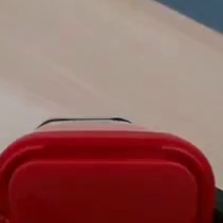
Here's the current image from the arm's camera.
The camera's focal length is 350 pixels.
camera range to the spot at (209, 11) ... 1.31 metres
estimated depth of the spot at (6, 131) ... 0.22 metres
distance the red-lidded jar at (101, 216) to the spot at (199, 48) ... 0.20 metres
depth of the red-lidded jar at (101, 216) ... 0.07 metres
